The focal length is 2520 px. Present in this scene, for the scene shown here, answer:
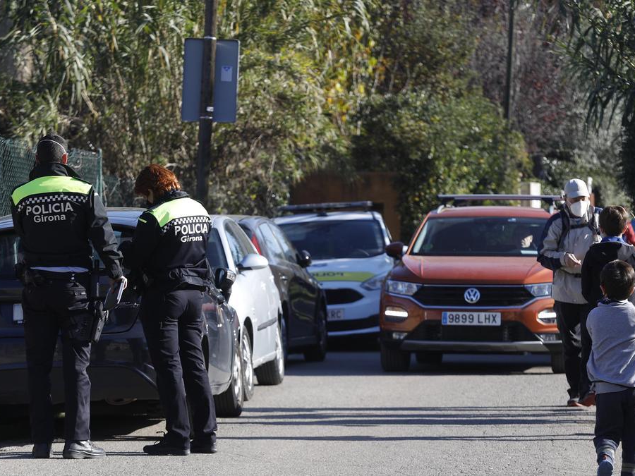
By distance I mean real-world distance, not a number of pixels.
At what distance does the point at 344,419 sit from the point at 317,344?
351 inches

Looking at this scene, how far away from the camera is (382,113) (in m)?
59.4

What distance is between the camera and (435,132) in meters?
58.5

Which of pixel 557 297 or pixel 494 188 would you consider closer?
pixel 557 297

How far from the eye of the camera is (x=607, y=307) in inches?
516

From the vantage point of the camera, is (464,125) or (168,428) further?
(464,125)

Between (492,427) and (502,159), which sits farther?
(502,159)

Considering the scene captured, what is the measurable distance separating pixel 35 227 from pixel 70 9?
1499cm

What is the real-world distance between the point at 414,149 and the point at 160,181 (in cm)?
4424

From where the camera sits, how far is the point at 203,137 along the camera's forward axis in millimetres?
28909

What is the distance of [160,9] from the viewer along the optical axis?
3238 cm

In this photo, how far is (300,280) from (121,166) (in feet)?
32.3

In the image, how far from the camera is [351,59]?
45.2m

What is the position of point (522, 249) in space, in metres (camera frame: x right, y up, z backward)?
(2.14, -0.12, -26.21)

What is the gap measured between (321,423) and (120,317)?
122 inches

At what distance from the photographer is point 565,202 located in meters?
19.2

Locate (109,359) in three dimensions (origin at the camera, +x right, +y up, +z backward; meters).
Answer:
(-1.27, -0.74, -15.38)

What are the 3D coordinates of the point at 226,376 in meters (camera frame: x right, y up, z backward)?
(-0.62, -0.94, -17.08)

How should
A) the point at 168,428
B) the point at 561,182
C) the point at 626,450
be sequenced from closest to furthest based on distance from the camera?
the point at 626,450, the point at 168,428, the point at 561,182

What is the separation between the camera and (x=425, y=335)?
24373mm

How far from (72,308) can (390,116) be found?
148 ft

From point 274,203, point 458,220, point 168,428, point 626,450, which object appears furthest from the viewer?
point 274,203

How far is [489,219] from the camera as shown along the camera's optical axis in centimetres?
2692
